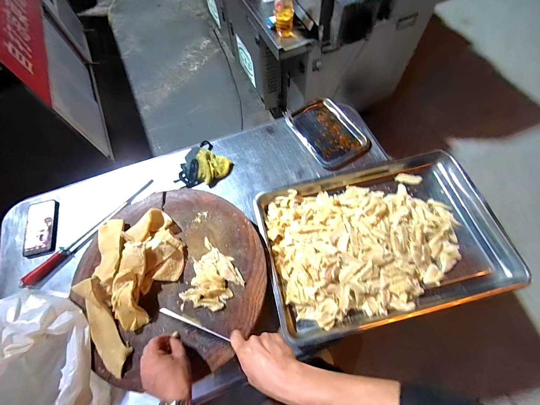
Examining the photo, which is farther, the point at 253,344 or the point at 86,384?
the point at 86,384

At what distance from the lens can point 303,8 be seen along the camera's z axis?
101.4 cm

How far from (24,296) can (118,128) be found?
1710 mm

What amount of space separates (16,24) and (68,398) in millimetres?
1659

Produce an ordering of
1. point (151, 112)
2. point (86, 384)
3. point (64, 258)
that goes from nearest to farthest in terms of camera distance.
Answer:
point (86, 384) → point (64, 258) → point (151, 112)

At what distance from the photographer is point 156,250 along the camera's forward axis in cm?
59.4

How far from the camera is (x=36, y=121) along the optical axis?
121.7cm

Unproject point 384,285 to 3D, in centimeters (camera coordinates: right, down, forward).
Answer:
(27.5, 20.0, 60.1)

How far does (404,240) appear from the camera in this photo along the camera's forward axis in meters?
0.65

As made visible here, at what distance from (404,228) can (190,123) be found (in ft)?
6.17

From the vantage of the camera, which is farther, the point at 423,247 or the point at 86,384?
the point at 423,247

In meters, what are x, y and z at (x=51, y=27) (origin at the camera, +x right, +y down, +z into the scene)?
(-1.512, -1.215, 1.732)

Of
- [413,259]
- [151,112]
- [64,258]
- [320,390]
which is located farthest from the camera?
[151,112]

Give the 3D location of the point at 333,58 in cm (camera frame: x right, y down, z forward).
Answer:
(28.8, -65.4, 113.8)

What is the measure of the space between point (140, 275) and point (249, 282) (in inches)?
9.86

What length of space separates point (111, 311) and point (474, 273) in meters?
0.87

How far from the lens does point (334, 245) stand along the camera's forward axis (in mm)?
624

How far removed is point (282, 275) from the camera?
0.65 metres

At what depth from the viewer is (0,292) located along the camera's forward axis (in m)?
0.68

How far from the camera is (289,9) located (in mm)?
1006

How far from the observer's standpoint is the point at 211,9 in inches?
79.76

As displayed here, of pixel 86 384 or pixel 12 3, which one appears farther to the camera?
pixel 12 3

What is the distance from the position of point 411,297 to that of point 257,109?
1683 mm
